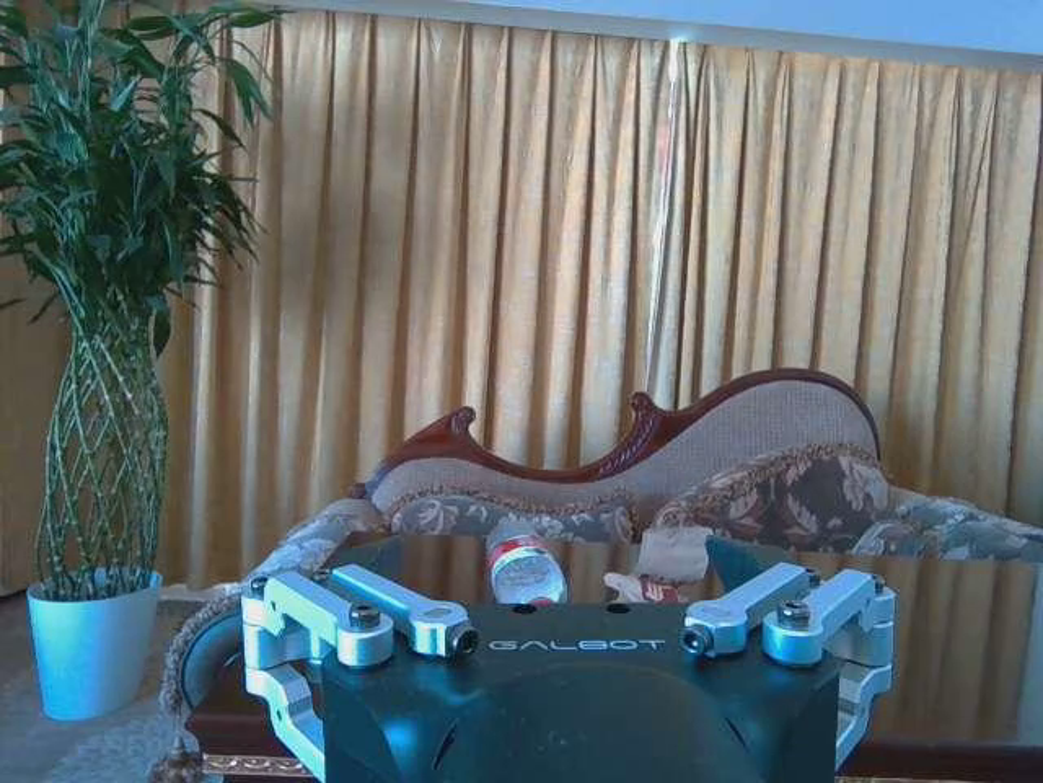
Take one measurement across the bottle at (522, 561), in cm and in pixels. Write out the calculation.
Actual size ≈ 6.7 cm
Endpoints: (488, 561), (556, 561)
Apparent size = 556 − 488 = 68 px
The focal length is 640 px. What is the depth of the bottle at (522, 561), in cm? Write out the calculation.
Distance = focal length × actual size / apparent size = 640 × 6.7 / 68 = 63.1 cm
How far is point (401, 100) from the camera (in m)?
2.475
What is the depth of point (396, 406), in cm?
257.2
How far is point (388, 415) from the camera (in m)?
2.560
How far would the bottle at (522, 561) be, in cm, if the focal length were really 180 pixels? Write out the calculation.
Distance = focal length × actual size / apparent size = 180 × 6.7 / 68 = 17.7 cm
